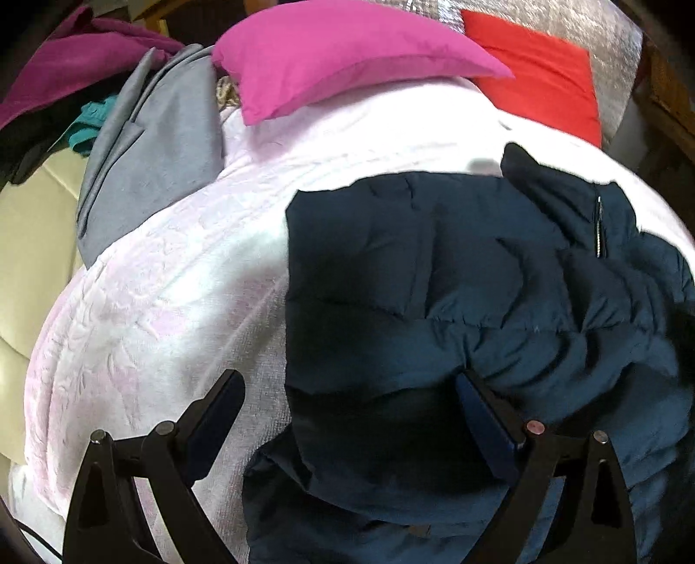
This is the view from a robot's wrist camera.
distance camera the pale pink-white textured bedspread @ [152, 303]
approx. 8.0 in

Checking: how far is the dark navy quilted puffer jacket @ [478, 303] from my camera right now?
approx. 5.0 in

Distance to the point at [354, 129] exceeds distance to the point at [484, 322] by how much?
approx. 6.9 in

